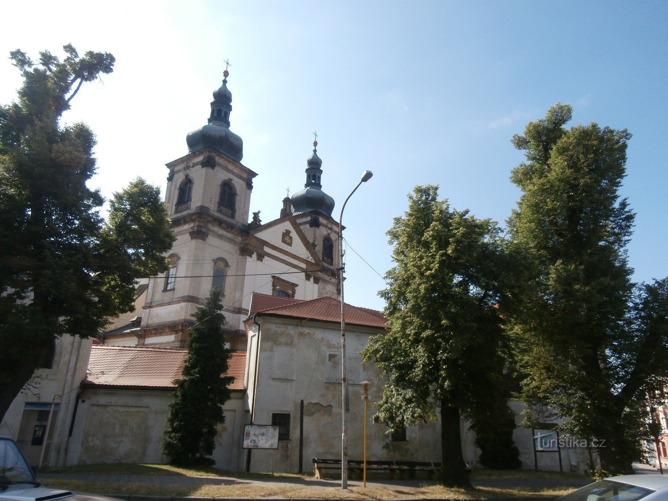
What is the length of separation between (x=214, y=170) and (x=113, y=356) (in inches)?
719

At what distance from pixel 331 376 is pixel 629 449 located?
10.6m

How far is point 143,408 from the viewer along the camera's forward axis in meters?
19.5

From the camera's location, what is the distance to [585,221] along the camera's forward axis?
18.1 meters

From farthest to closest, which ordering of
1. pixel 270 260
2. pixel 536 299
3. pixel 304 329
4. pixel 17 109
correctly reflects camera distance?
pixel 270 260, pixel 304 329, pixel 536 299, pixel 17 109

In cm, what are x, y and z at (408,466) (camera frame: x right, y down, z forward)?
(280, 811, 1839)

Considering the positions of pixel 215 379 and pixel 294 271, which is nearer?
pixel 215 379

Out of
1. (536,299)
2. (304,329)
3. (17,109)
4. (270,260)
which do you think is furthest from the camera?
(270,260)

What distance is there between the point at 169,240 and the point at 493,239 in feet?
35.0

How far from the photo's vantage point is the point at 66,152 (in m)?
13.5

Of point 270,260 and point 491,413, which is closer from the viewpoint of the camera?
point 491,413

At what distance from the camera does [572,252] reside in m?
17.8

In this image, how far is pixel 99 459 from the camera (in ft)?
61.0

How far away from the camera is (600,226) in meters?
17.8

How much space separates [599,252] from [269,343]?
1276 cm

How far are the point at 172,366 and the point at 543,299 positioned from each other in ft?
50.8

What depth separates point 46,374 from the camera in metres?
18.3

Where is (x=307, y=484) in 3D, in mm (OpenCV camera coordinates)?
(-801, 6957, 14570)

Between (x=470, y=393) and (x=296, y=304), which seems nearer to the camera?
(x=470, y=393)

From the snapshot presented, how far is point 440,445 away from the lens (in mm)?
21281

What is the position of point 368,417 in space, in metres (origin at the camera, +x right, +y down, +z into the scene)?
(1.43, 6.95, 20.34)

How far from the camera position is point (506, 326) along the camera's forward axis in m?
17.4

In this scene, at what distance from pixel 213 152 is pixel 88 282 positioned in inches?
977
